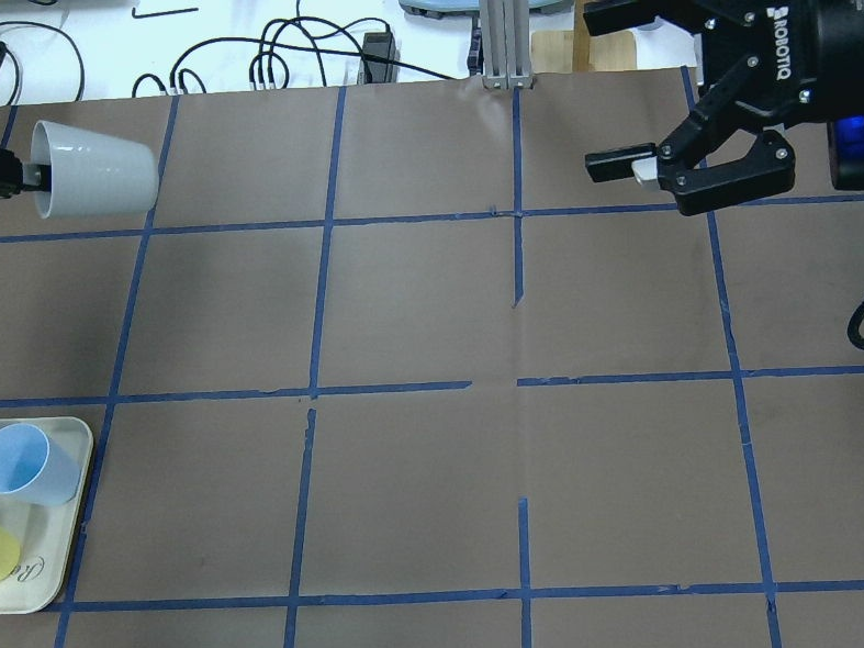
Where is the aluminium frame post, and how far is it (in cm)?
(505, 23), 96.9 cm
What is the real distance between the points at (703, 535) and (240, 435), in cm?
52.3
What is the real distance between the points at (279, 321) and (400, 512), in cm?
29.3
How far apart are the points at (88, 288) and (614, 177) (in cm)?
81.7
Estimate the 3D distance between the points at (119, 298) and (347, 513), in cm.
42.0
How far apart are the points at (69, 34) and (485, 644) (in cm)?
122.6
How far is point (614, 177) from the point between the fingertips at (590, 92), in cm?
5.8
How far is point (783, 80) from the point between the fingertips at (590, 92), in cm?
10.3
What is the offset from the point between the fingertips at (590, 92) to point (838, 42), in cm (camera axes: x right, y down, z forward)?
10.6, 0.6, -7.4
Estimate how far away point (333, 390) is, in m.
0.896
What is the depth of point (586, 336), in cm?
90.5
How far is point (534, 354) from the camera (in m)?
0.899
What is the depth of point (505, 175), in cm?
100.5
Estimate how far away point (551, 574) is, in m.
0.792
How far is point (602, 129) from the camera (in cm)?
103.5
